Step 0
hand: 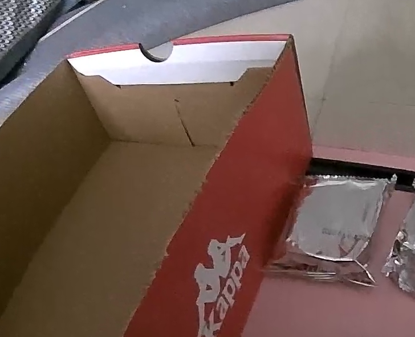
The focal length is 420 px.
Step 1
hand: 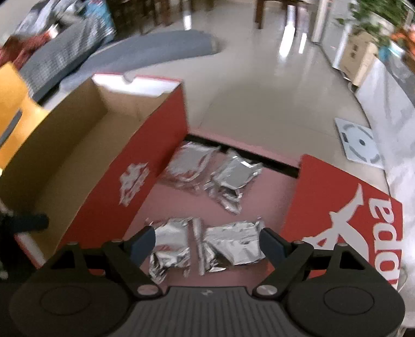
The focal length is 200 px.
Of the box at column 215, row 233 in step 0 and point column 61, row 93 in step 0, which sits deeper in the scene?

Point column 61, row 93 in step 0 is the more distant one.

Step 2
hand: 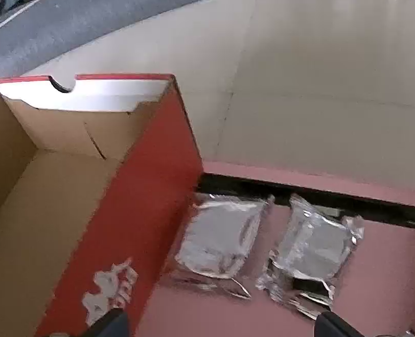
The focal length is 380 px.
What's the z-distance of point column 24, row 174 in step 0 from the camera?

37.0 centimetres.

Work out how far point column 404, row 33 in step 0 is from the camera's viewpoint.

Around 94.9 centimetres.

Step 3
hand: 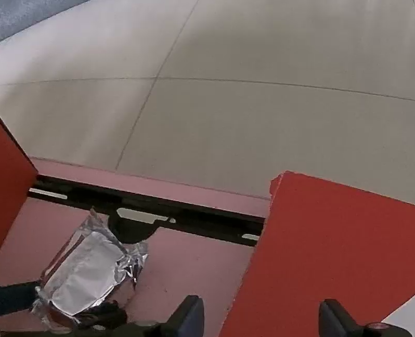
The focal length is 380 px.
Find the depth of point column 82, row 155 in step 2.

The depth is 41.4 centimetres.

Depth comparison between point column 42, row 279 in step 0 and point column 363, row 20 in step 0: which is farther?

Farther: point column 363, row 20 in step 0

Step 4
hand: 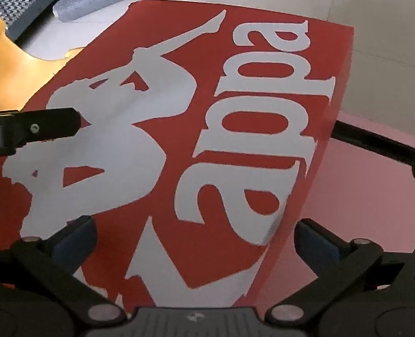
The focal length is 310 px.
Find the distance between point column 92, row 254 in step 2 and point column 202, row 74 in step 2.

They're about 75.7 centimetres apart.

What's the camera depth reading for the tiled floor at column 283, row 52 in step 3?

Maybe 80.3 centimetres.

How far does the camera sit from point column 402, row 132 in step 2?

That's 70.0 centimetres.

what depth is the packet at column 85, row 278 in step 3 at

Somewhere near 23.5 centimetres.

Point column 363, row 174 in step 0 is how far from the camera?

It's about 33.9 centimetres away.

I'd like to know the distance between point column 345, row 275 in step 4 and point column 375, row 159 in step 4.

I get 26.0 centimetres.

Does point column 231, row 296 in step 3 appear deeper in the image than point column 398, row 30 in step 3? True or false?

false

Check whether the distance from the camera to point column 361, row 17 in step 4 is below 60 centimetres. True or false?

false

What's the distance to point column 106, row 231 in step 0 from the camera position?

Estimated at 37.0 centimetres.

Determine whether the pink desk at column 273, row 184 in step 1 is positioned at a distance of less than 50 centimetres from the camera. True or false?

true

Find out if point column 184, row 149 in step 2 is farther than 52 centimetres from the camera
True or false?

false

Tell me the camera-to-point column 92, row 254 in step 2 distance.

Roughly 21.5 centimetres from the viewpoint.

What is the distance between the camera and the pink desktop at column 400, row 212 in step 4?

The depth is 25.6 centimetres.

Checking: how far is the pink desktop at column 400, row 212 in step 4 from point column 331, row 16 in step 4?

70.9 centimetres or so.

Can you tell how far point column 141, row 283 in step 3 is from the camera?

25.9 centimetres or so.

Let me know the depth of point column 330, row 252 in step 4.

Estimated at 9.5 centimetres.

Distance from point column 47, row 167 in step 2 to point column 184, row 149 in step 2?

They're about 19.8 centimetres apart.

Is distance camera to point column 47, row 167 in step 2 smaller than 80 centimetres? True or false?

true

